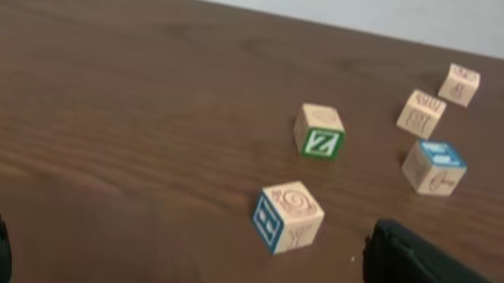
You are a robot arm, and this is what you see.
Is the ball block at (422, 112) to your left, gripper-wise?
nope

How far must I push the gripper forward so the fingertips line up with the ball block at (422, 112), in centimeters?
roughly 30 centimeters

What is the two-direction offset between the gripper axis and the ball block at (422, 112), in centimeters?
right by 21 centimeters and down by 14 centimeters

